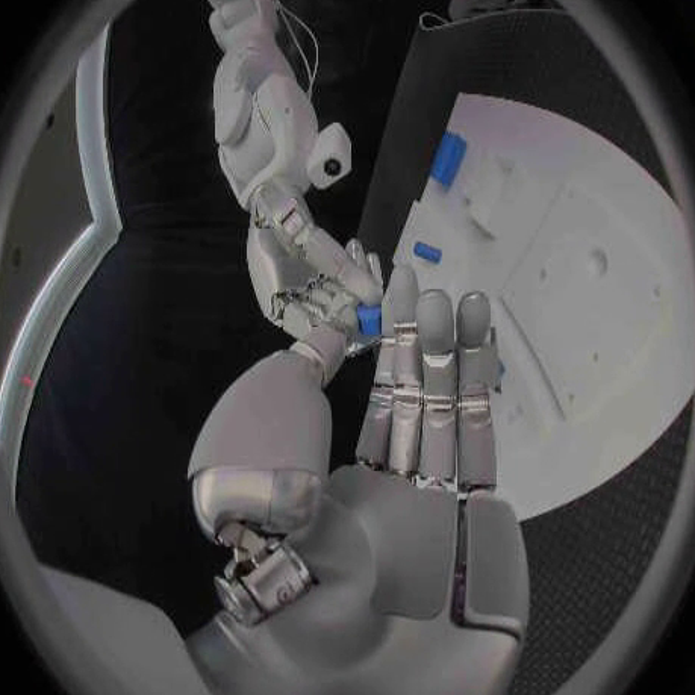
In the depth comparison of the spot at (427,215) and the spot at (492,243), the closer one is the spot at (492,243).
Measured from the camera, the closer of the spot at (377,232) and the spot at (494,303) is the spot at (494,303).
The camera's distance to the spot at (504,162) comes out to 14.6 centimeters.
The spot at (497,176) lies at roughly 15.8 centimeters from the camera.
The spot at (402,182) is at a depth of 38.2 centimeters.
The distance of the spot at (494,303) from the spot at (402,182) is about 32.5 centimeters.
